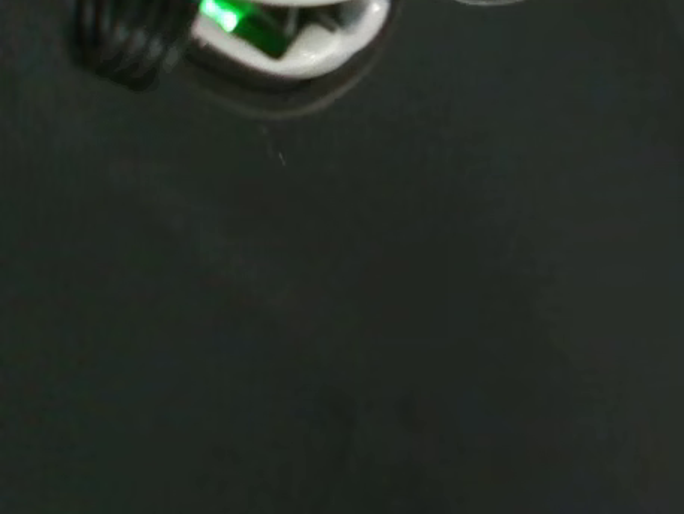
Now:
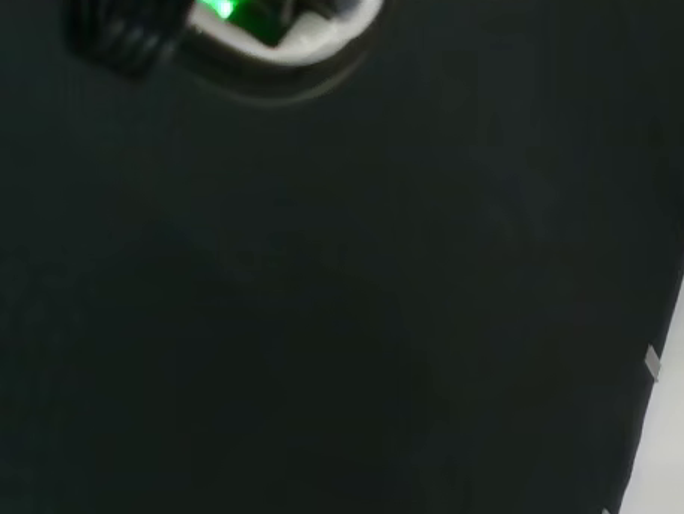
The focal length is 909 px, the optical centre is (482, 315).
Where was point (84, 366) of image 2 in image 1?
[174, 444]
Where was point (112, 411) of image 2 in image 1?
[205, 489]
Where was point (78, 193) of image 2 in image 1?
[161, 270]
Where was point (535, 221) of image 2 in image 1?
[625, 282]
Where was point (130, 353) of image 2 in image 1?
[220, 429]
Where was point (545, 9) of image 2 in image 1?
[615, 71]
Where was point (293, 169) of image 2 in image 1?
[372, 239]
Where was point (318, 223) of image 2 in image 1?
[401, 291]
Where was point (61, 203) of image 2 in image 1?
[145, 281]
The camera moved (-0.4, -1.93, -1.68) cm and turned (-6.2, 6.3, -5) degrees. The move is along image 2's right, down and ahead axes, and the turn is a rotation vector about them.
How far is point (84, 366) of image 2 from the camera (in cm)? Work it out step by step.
Same point in image 1: (174, 444)
Lens distortion: small
With the camera's turn undone = (174, 444) rotated by (6.2, -6.3, 5) degrees = (55, 316)
Shift in y = 316 - 366 = -50 px
Pixels from centre = 316 - 315 = 1 px
Depth = (focal length * move down - pixels from centre * move ahead) / shift = (909 * (-1.93) - 1 * (-1.68)) / (-50) = (-1754.37 - (-1.68)) / (-50) = -1752.69 / (-50) = 35.1 cm
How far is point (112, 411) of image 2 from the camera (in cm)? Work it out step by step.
Same point in image 1: (205, 489)
Lens distortion: small
With the camera's turn undone = (205, 489) rotated by (6.2, -6.3, 5) degrees = (86, 364)
Shift in y = 364 - 411 = -47 px
Pixels from centre = 364 - 315 = 49 px
Depth = (focal length * move down - pixels from centre * move ahead) / shift = (909 * (-1.93) - 49 * (-1.68)) / (-47) = (-1754.37 - (-82.32)) / (-47) = -1672.05 / (-47) = 35.6 cm
